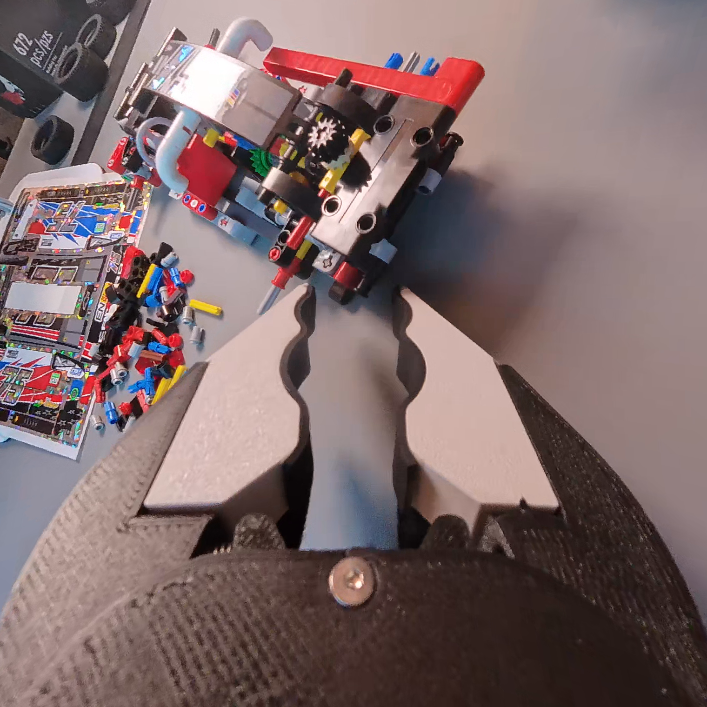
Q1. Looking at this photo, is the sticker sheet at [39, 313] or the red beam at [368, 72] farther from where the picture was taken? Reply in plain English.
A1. The sticker sheet lies farther out.

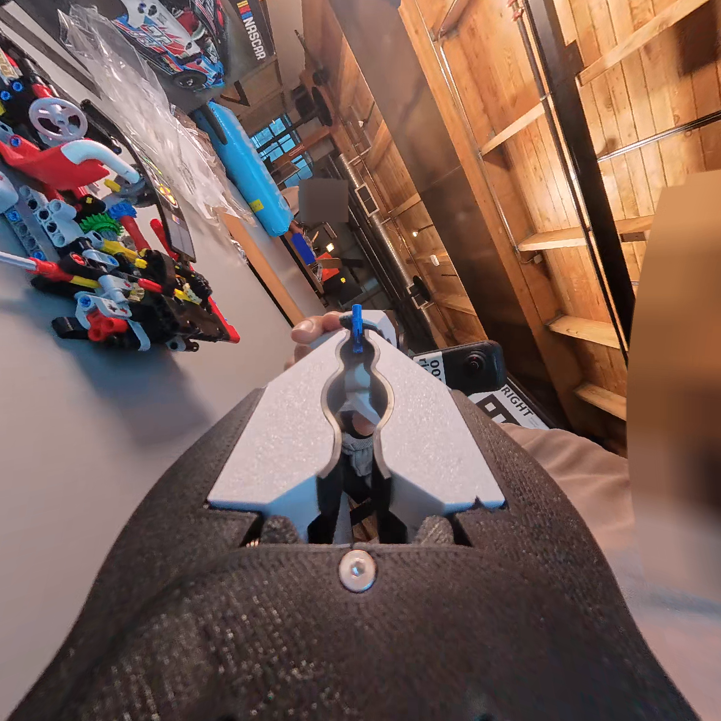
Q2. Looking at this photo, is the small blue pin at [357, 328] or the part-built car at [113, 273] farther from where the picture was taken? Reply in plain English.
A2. The part-built car lies farther out.

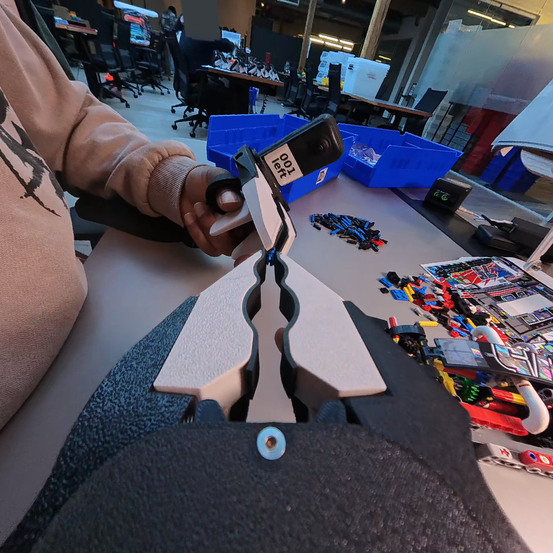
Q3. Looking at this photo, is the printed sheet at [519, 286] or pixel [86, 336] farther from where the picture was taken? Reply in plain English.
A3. The printed sheet at [519, 286] lies farther out.

